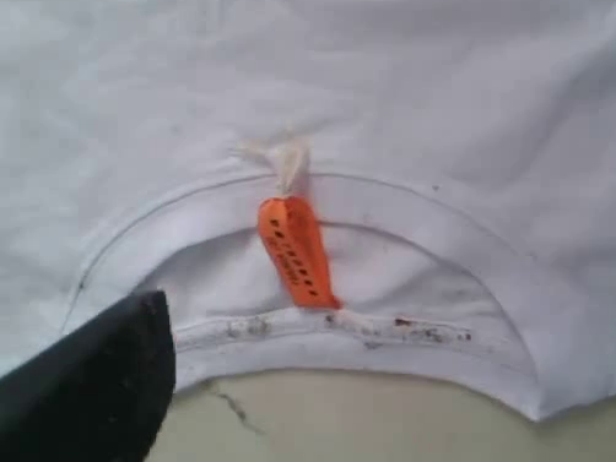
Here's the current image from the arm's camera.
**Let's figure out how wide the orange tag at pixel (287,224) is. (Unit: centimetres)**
1.7cm.

